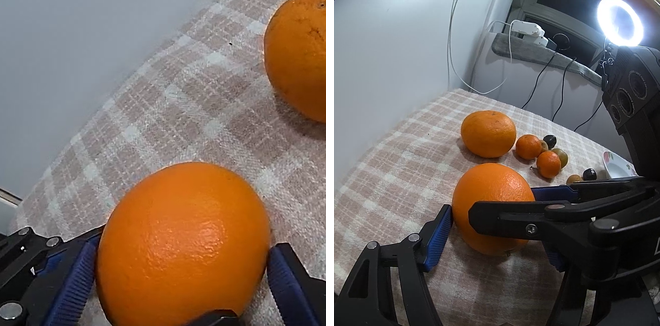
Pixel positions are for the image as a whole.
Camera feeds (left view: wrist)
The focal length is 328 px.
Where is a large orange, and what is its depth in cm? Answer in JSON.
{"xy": [181, 247], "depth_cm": 9.9}
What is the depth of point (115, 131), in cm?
23.5
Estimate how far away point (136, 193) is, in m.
0.12
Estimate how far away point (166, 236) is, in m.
0.10
